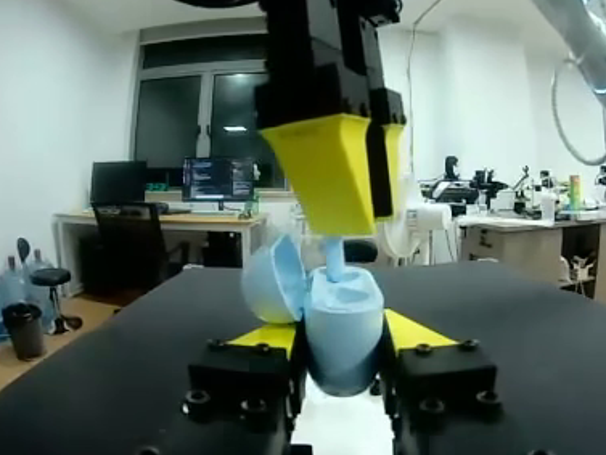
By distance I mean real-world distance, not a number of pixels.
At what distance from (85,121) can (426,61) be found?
2984 mm

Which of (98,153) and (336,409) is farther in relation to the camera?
(98,153)

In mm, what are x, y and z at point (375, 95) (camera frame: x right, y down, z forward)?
(25, -46, 109)

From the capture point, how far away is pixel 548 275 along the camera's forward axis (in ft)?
4.297

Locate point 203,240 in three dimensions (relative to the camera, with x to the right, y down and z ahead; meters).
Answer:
(-0.665, 0.096, 2.194)

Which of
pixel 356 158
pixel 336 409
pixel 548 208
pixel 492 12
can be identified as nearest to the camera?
pixel 356 158

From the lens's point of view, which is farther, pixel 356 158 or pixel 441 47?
pixel 441 47

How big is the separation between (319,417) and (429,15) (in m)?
3.017

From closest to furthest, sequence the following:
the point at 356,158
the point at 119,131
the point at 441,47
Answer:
the point at 356,158, the point at 441,47, the point at 119,131

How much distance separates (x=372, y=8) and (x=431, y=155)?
276.5 cm

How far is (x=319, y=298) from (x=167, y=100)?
10.421 feet

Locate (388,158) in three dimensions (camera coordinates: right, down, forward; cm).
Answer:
(2.9, -2.3, 11.1)

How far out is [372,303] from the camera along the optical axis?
111mm

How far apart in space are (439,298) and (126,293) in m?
2.580

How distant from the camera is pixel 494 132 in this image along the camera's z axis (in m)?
2.406

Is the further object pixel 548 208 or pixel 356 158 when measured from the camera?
pixel 548 208

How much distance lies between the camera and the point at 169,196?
258.0 cm

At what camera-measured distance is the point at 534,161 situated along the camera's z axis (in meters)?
2.399

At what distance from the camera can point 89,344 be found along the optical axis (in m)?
0.311

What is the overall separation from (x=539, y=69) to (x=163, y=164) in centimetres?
362.9

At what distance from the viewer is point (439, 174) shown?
2623 mm

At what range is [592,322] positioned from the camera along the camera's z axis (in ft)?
0.947

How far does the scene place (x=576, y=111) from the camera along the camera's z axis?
234.4 cm
